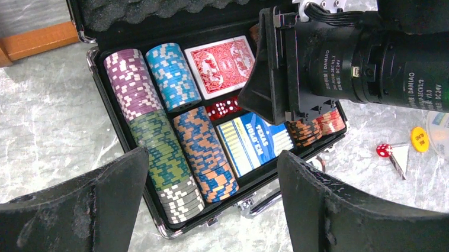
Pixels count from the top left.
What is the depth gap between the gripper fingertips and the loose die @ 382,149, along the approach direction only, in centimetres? Around 16.1cm
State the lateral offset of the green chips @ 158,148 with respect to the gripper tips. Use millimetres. Left by 56mm
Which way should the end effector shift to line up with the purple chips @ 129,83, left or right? Left
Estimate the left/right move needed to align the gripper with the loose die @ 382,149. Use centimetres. Right by 28.0cm
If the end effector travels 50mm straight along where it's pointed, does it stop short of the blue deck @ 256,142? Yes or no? Yes
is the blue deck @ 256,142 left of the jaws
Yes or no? No
